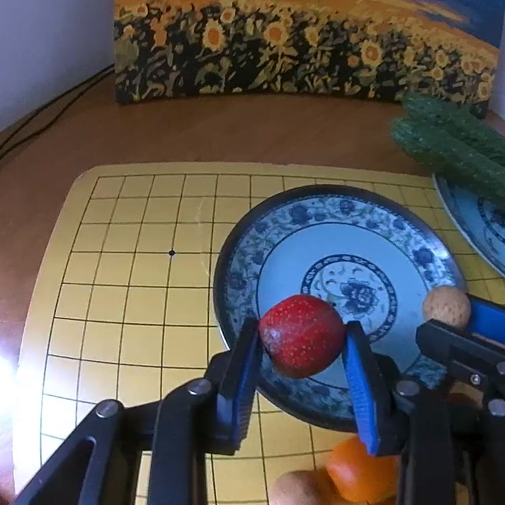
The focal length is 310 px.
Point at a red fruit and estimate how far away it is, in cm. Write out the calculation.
Location: (302, 333)
Edges: (284, 299), (322, 370)
Size in pixels = √((322 - 284)² + (370 - 299)²) = 81 px
Physical size ≈ 2.9 cm
Depth = focal length · physical size / size in pixels = 310 · 2.9 / 81 = 11.1 cm
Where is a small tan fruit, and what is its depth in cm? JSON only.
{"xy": [445, 304], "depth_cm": 12.9}
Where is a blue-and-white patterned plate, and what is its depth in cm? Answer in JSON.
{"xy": [347, 246], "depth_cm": 18.9}
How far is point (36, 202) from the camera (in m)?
0.176
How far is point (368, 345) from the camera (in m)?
0.100
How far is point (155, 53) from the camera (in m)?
0.237
